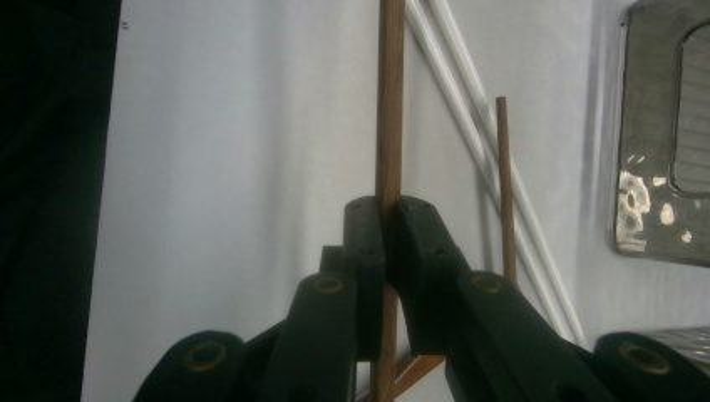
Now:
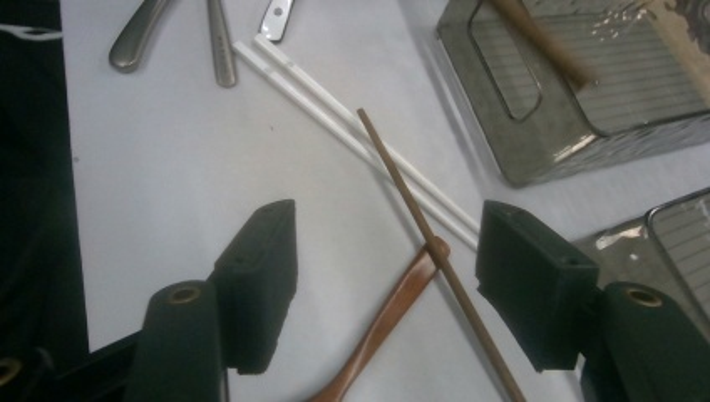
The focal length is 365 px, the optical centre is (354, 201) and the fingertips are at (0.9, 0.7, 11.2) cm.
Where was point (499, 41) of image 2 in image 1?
out of view
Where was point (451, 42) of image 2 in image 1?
[638, 39]
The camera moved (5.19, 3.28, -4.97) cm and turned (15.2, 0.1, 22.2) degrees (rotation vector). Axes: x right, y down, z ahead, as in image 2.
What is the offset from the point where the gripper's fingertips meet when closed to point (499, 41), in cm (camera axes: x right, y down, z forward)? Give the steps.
Same point in image 1: out of view, so can't triangulate
Estimated depth ≈ 23.0 cm
Right of the camera = (x − centre x) × depth ÷ focal length = (499 − 354) × 23.0 ÷ 365 = 9.1 cm
Down from the camera = (y − centre y) × depth ÷ focal length = (41 − 201) × 23.0 ÷ 365 = -10.1 cm
From the fingertips = (right, down, depth) − fingertips = (9.1, -10.1, 23.0) − (0.9, 0.7, 11.2) = (8.2, -10.8, 11.8) cm
If I closed now, would that point be between the fingertips? no
